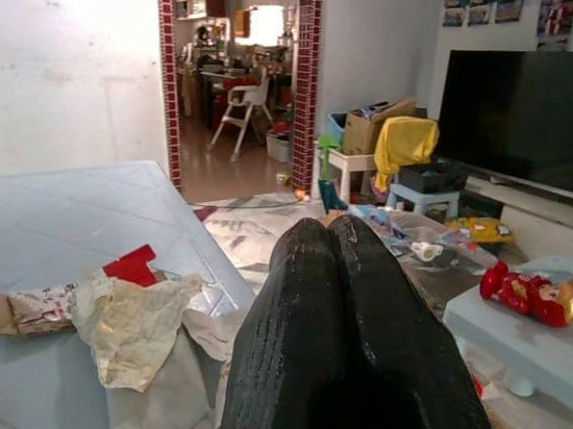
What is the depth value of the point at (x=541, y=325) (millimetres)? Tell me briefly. It's about 861 mm away.
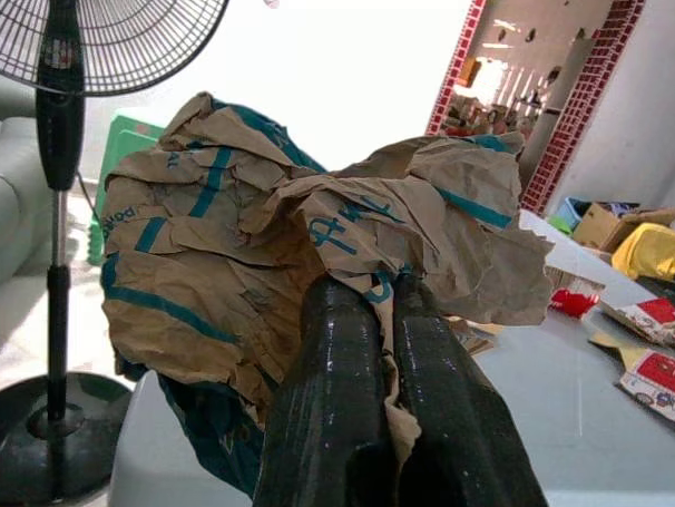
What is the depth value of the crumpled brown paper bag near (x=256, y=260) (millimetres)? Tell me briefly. It's about 119 mm away.
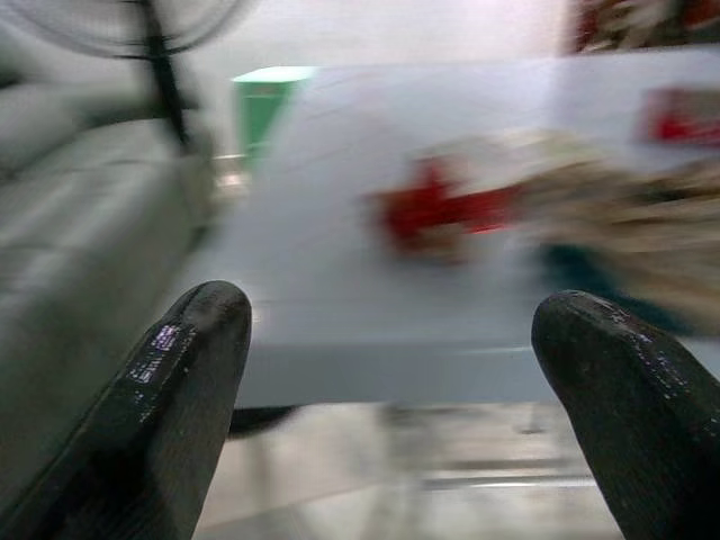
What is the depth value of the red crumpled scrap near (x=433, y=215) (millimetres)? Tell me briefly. It's about 271 mm away.
